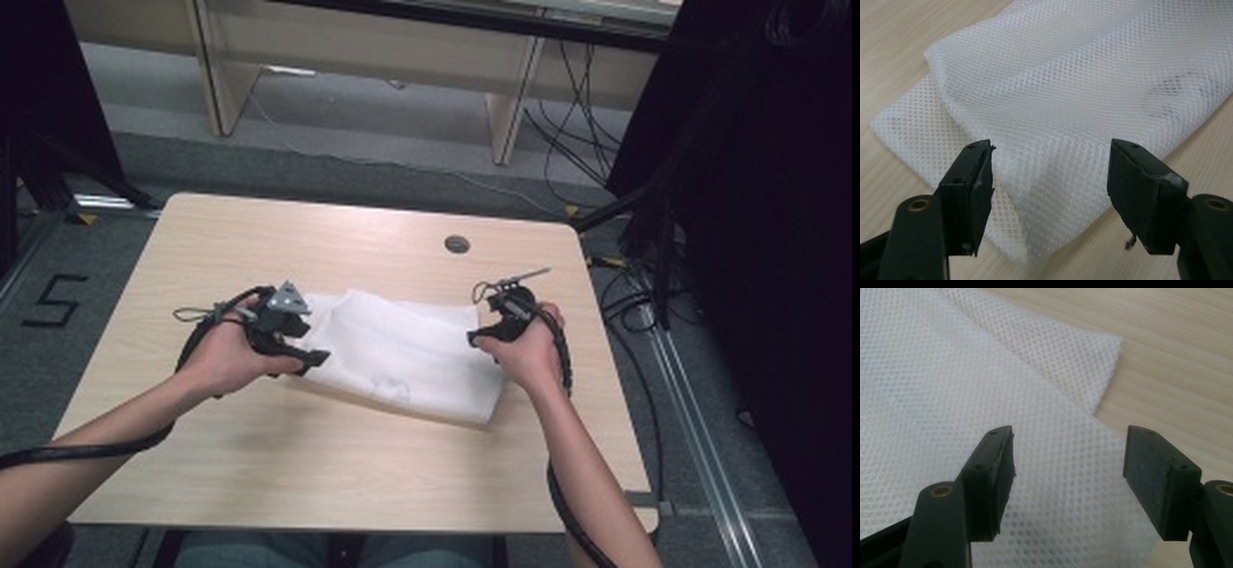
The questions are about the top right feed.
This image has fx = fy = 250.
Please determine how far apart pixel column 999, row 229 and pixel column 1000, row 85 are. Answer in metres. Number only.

0.110

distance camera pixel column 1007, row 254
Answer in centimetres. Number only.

15.7

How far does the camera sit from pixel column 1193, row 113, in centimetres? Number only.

19.1

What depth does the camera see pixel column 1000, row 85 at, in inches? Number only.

8.0

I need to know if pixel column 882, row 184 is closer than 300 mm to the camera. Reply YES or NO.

YES

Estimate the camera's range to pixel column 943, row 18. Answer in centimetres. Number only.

25.1

